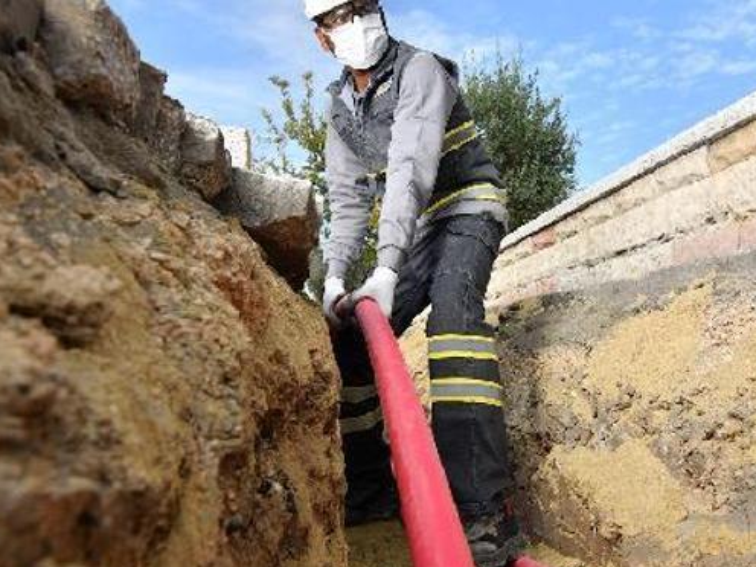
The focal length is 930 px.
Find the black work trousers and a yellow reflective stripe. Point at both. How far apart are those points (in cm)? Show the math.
Black work trousers: at (453, 377), depth ~ 218.1 cm
Yellow reflective stripe: at (464, 192), depth ~ 253.8 cm
Offset in the image plane ~ 48.3 cm
Depth offset = 253.8 - 218.1 = 35.7 cm
Total distance = sqrt(offset in the image plane**2 + depth offset**2) = sqrt(48.3**2 + 35.7**2) = 60.1 cm
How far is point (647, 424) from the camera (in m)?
2.149
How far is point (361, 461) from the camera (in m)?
2.430
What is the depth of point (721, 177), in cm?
296.5
